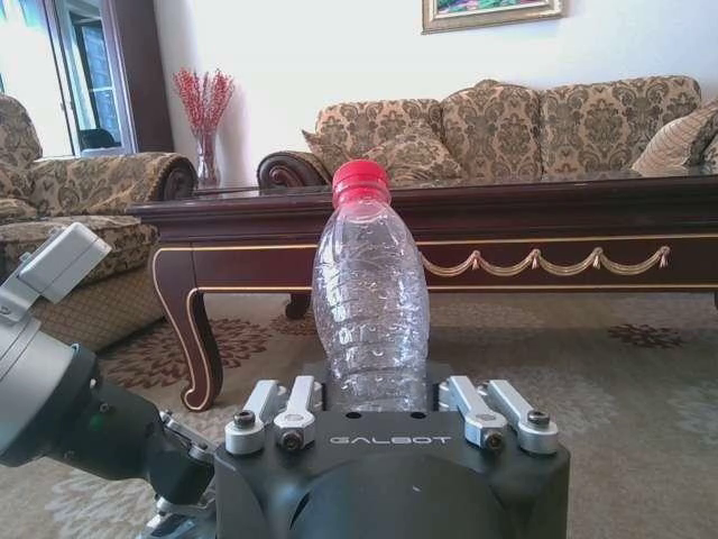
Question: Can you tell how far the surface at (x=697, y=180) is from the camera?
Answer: 0.715 m.

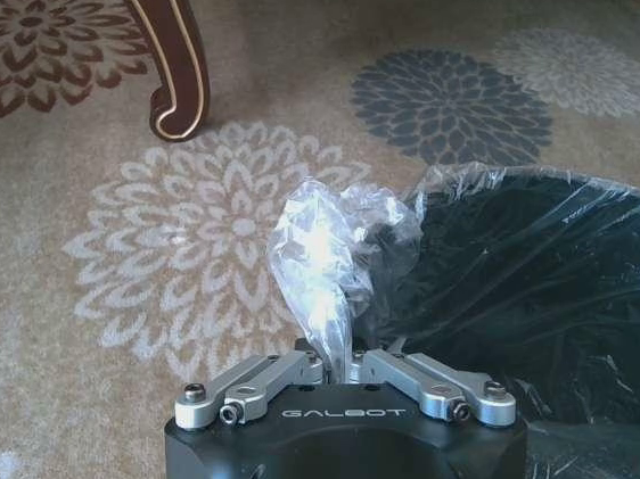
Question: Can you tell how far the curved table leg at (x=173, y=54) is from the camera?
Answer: 0.600 m.

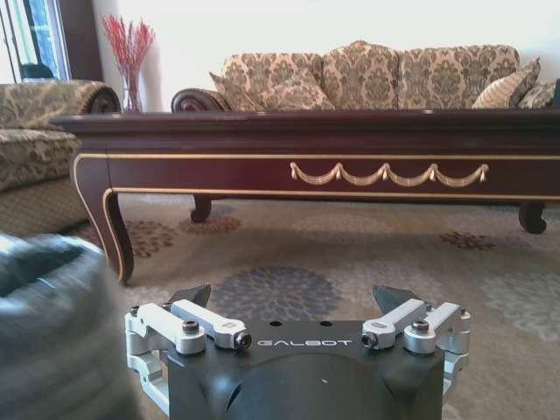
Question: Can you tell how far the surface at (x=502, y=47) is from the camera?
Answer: 2.240 m.

